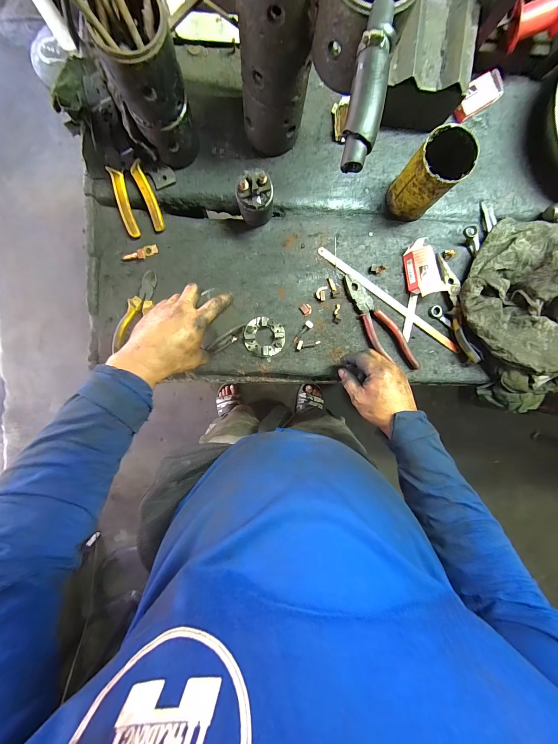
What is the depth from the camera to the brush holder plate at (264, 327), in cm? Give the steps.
Opposite edges: (242, 337), (285, 337)
True span across the view ≈ 7.4 cm
Apparent span = 285 - 242 = 43 px
Focal length ≈ 280 px
Distance from the camera = focal length · true span / apparent span = 280 · 7.4 / 43 = 48.2 cm
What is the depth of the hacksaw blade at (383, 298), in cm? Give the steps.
Opposite edges: (318, 248), (457, 351)
True span across the view ≈ 30.2 cm
Apparent span = √((457 - 318)² + (351 - 248)²) = 173 px
Distance from the camera = focal length · true span / apparent span = 280 · 30.2 / 173 = 48.9 cm
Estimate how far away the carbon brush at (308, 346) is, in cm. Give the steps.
Opposite edges: (297, 344), (320, 344)
True span across the view ≈ 4.0 cm
Apparent span = 320 - 297 = 23 px
Distance from the camera = focal length · true span / apparent span = 280 · 4.0 / 23 = 48.7 cm
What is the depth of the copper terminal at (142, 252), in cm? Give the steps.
Opposite edges: (122, 261), (157, 246)
True span across the view ≈ 6.2 cm
Apparent span = √((157 - 122)² + (261 - 246)²) = 38 px
Distance from the camera = focal length · true span / apparent span = 280 · 6.2 / 38 = 45.7 cm
